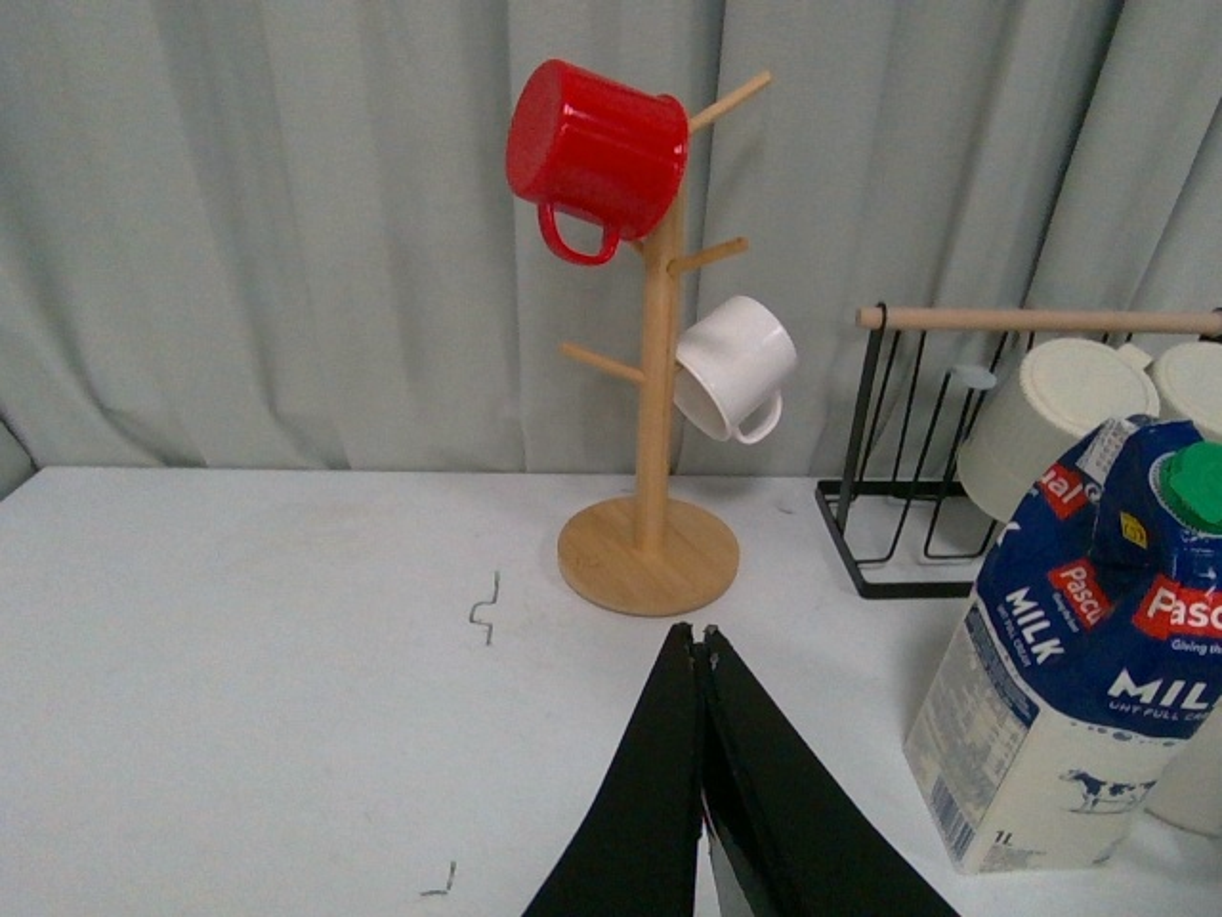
> How wide does the hand have to open to take the red mug, in millimetres? Use a full sentence.
The physical width of the red mug comes out to 88 millimeters.
> How far are the cup at (736, 358) and the red mug at (596, 151) from each other, in millimetres? Use a full sentence.
Measured point to point, the cup at (736, 358) and the red mug at (596, 151) are 160 millimeters apart.
> How far does the camera sit from the red mug, in millimetres? Use a full sentence.
The red mug sits 361 millimeters from the camera.
> Please report the distance between the lens and the cup at (736, 358). Report lengths in millimetres. Use a full sentence.
From where the picture was taken, the cup at (736, 358) is about 470 millimeters away.
